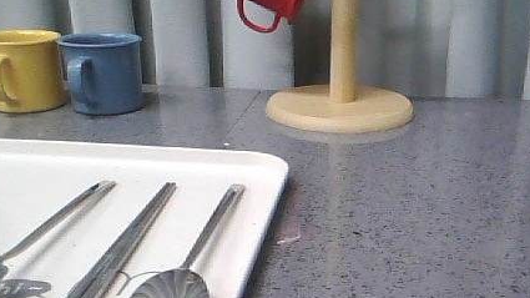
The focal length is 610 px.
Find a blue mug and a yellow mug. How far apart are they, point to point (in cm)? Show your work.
Blue mug: at (102, 60), depth ≈ 56.2 cm
Yellow mug: at (23, 69), depth ≈ 56.6 cm
Gap across the image ≈ 7.4 cm
Depth gap = 56.6 − 56.2 = 0.4 cm
Straight-line distance = √(gap across the image² + depth gap²) = √(7.4² + 0.4²) = 7.4 cm
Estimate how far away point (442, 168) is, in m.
0.48
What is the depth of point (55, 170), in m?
0.45
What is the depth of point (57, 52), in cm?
59.5
